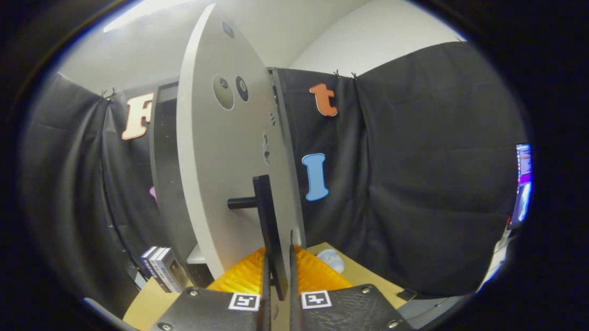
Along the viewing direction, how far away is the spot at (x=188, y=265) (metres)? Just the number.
0.368
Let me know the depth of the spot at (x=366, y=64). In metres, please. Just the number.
1.064
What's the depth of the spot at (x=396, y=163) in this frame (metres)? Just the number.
0.912
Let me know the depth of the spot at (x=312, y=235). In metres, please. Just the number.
0.975
